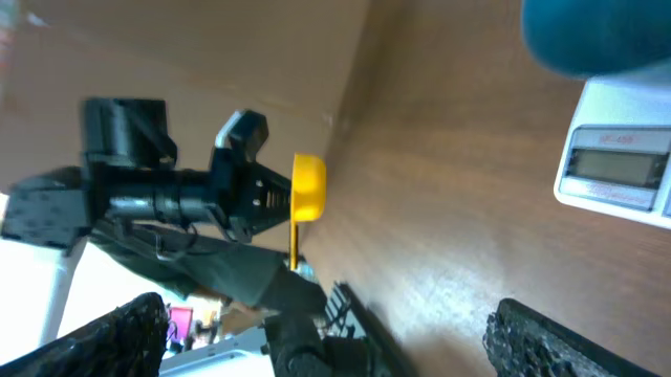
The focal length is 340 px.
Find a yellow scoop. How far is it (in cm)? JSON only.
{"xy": [308, 177], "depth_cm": 30.5}
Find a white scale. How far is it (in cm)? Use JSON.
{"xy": [613, 174], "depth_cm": 24.3}
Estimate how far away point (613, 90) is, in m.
0.250
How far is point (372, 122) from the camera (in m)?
0.717
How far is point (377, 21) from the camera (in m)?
0.829
